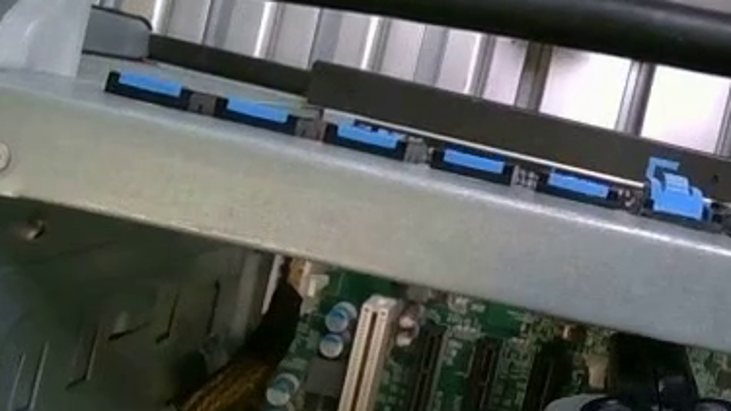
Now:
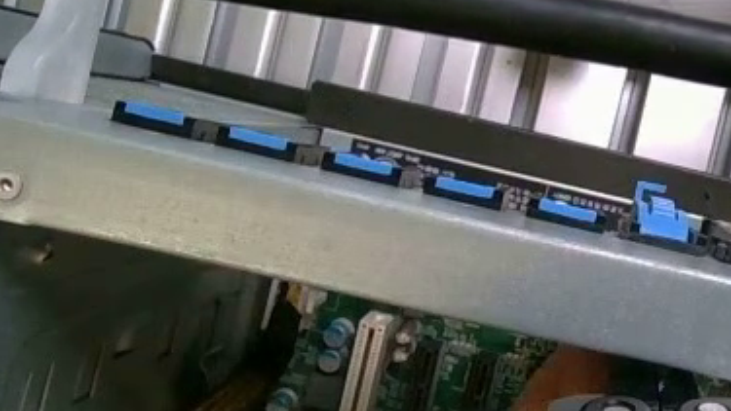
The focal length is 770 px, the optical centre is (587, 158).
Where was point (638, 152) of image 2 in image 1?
[646, 134]
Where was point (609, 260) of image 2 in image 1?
[623, 234]
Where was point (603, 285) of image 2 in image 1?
[618, 261]
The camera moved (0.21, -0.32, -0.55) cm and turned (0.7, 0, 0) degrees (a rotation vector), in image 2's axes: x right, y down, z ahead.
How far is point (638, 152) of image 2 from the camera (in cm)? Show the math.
Same point in image 1: (646, 134)
Lens distortion: small
With the camera's turn undone = (646, 134) rotated by (-0.7, 0, 0) degrees = (646, 143)
Shift in y = 143 - 152 = -9 px, too small to triangulate
Estimated depth: about 29.8 cm
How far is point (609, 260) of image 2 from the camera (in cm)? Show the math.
Same point in image 1: (623, 234)
Lens distortion: small
With the camera's turn undone = (623, 234) rotated by (-0.7, 0, 0) degrees = (623, 244)
Shift in y = 244 - 260 = -16 px
Pixels from centre = 244 - 158 = 86 px
Depth = (focal length * move down - pixels from centre * move ahead) / shift = (770 * (-0.32) - 86 * (-0.55)) / (-16) = (-246.4 - (-47.3)) / (-16) = -199.1 / (-16) = 12.4 cm
